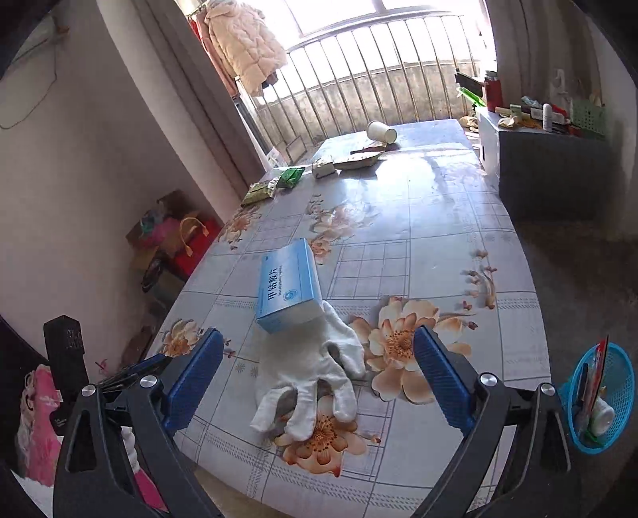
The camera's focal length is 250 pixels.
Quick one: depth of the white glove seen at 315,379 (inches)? approx. 9.2 inches
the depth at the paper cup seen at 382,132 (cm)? approx. 65.3 centimeters
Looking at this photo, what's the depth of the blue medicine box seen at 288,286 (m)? approx. 0.279 meters
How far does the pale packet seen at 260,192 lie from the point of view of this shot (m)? approx. 0.584 meters
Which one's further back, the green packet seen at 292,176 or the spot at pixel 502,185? the spot at pixel 502,185
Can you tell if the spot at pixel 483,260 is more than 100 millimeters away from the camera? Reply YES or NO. YES
